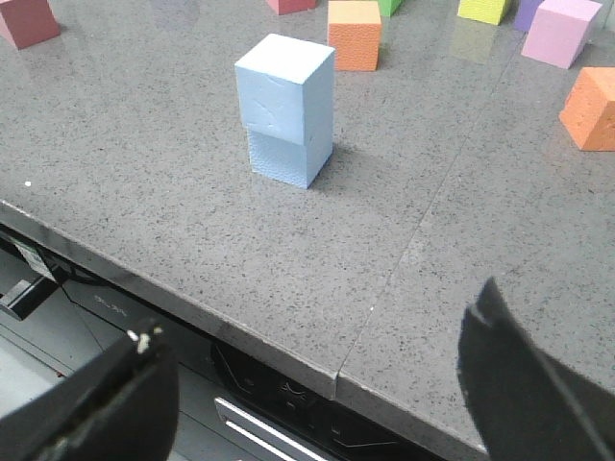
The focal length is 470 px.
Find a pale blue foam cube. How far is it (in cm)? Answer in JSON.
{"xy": [284, 76], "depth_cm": 35.7}
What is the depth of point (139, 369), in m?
0.095
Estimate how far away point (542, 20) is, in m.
0.571
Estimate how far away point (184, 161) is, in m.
0.471
